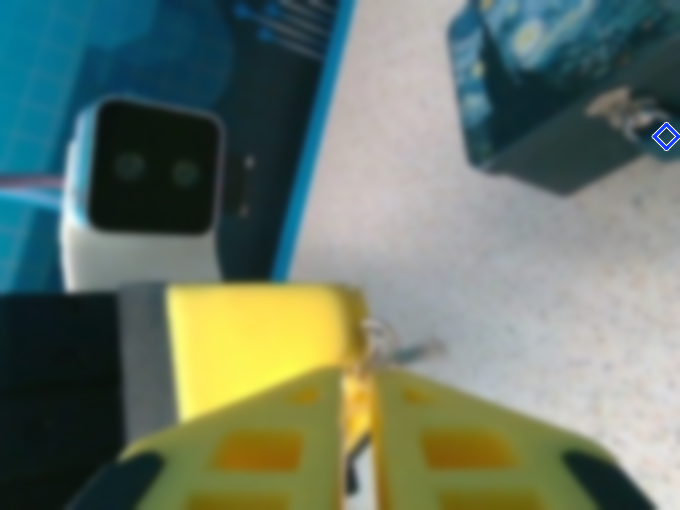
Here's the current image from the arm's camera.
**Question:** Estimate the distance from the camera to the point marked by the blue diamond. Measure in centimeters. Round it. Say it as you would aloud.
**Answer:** Twenty-eight centimetres

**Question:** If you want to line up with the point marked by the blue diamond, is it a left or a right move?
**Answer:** Right

